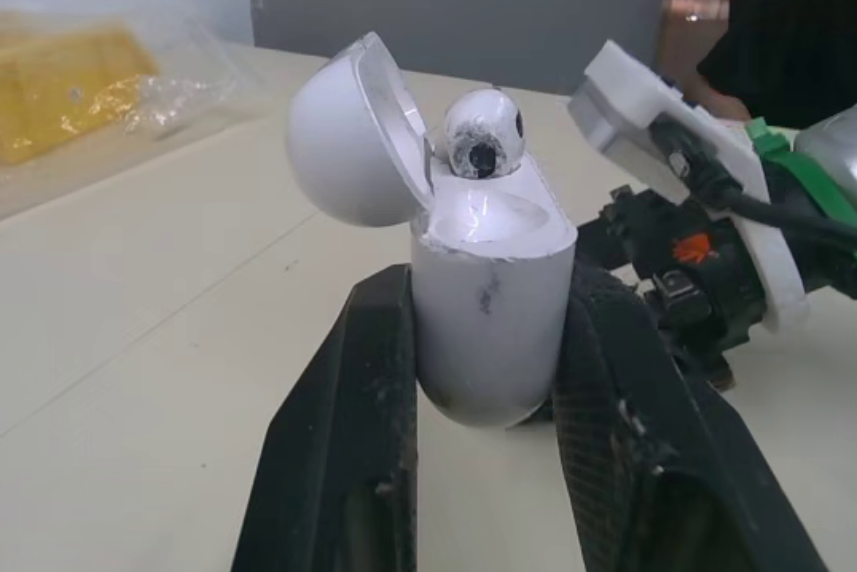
Depth of the earbud from the viewer?
Options: 36 centimetres | 17 centimetres | 75 centimetres | 8 centimetres
8 centimetres
How wide is the earbud from the gripper's point of view? (in cm) A rough figure will do.
1 centimetre
